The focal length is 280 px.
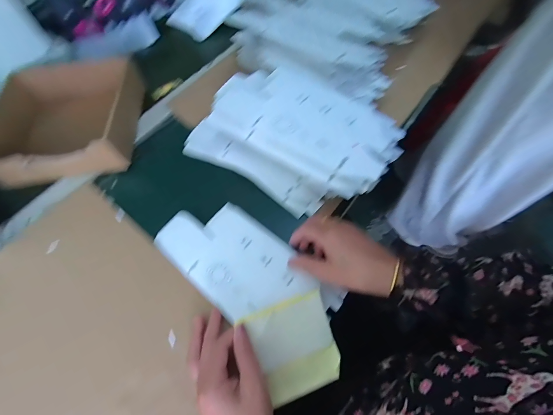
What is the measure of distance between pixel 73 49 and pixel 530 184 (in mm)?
1095

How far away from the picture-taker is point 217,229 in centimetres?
44.5

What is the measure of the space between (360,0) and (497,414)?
695 millimetres

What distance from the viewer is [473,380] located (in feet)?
0.75

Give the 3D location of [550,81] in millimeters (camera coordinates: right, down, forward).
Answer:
(463, -214, 456)

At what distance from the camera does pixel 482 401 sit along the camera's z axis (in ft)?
0.70

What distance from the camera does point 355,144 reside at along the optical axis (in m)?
0.40

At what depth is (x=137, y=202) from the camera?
0.51 meters

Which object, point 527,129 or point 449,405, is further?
point 527,129

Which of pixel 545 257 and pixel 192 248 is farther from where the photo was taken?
pixel 545 257

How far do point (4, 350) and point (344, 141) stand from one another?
0.55 metres

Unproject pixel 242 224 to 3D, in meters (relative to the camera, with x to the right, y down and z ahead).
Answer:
(-0.055, 0.027, 0.448)

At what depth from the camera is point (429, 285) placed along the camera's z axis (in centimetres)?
30.6

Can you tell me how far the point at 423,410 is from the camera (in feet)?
0.78

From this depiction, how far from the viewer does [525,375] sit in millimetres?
210

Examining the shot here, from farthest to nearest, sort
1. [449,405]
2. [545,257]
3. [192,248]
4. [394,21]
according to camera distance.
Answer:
[545,257]
[394,21]
[192,248]
[449,405]

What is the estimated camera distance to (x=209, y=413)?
295mm

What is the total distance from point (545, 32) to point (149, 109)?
2.346 ft

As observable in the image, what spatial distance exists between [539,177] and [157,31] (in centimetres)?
95.4

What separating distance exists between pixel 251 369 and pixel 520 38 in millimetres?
659

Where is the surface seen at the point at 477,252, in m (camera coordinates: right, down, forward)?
(0.824, 0.184, 1.132)

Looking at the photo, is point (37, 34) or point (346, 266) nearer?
point (346, 266)

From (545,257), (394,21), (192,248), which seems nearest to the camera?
(192,248)
